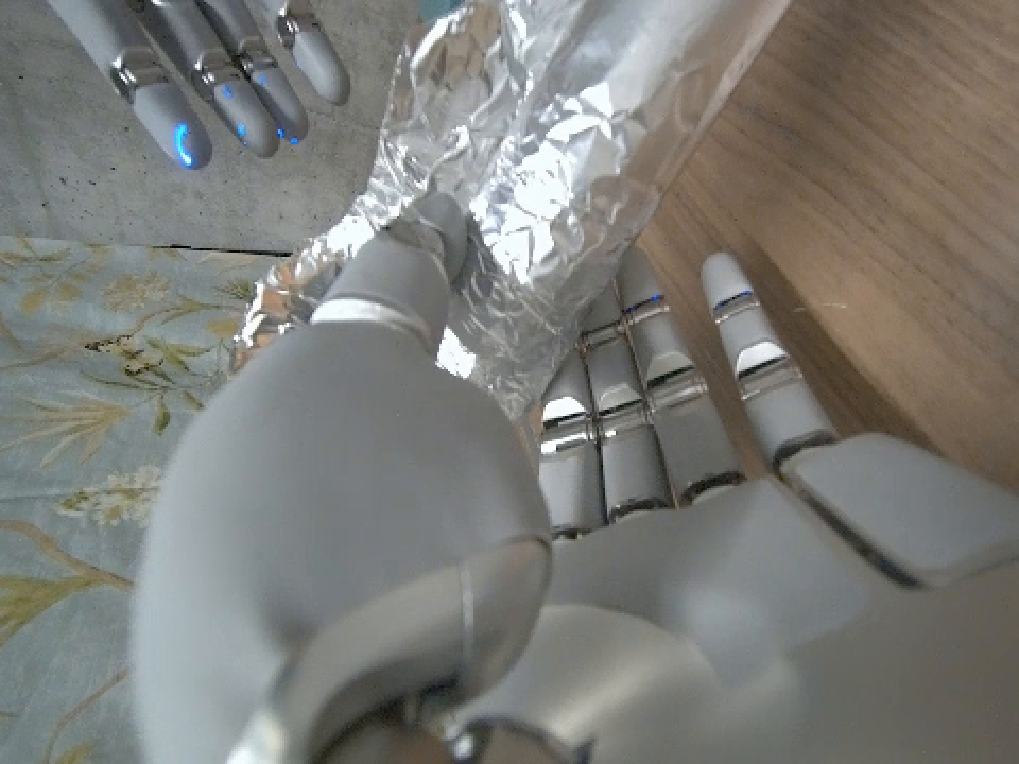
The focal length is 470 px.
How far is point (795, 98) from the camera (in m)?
0.206
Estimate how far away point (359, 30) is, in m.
0.743
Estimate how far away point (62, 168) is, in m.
0.731
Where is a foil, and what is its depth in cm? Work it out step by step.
Pixel: (559, 94)
Endpoints: (389, 107), (621, 252)
Size in pixels = √((621 - 389)² + (252 - 107)²) = 274 px
Physical size ≈ 6.7 cm
Distance from the camera = focal length × physical size / size in pixels = 470 × 6.7 / 274 = 11.5 cm
